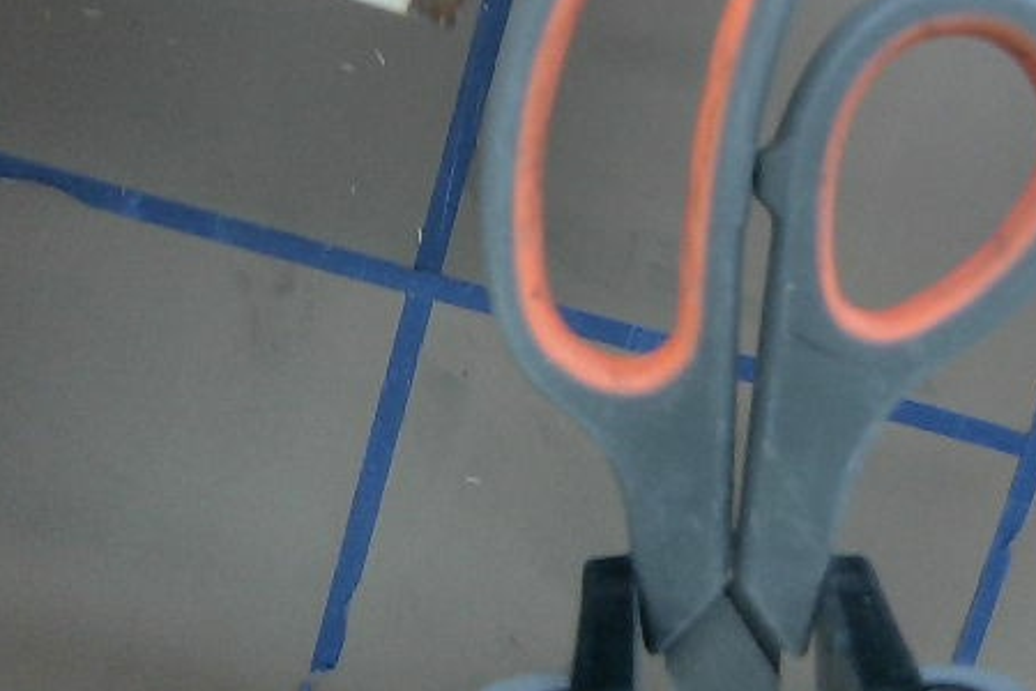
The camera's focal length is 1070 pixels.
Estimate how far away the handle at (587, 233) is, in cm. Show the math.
Real size ≈ 3.4 cm
Edge pixels: (487, 222), (740, 252)
Size in pixels = √((740 − 487)² + (252 − 222)²) = 255 px
Depth = focal length × real size ÷ size in pixels = 1070 × 3.4 ÷ 255 = 14.3 cm
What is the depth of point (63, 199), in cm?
37.2
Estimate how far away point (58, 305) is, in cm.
37.8
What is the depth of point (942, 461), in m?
0.408
